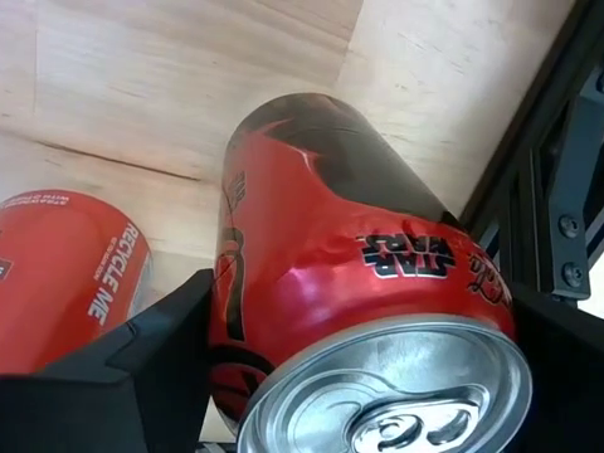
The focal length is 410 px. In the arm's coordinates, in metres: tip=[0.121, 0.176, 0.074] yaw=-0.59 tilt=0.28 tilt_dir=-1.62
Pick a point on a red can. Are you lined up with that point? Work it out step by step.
Red can: at (34, 287)
Spot straight below the gripper: (364, 292)
Gap right in the picture ≈ -0.090 m
Gap up in the picture ≈ -0.001 m
Picture right, in the arm's axes = (cos(yaw), sin(yaw)) = (cos(-0.59), sin(-0.59)) = (0.831, -0.556)
Picture up, in the arm's axes = (-sin(yaw), cos(yaw)) = (0.556, 0.831)
Move = gap right × picture right + gap up × picture up = -0.090 × (0.831, -0.556) + (-0.001) × (0.556, 0.831) = (-0.075, 0.049) m
Goal = tip + move = (0.121, 0.176) + (-0.075, 0.049) = (0.046, 0.225) m
Length of the move = √((-0.075)² + 0.049²) = 0.090 m
Lined up (within 0.02 m)? 0.090 ≥ 0.02, so no
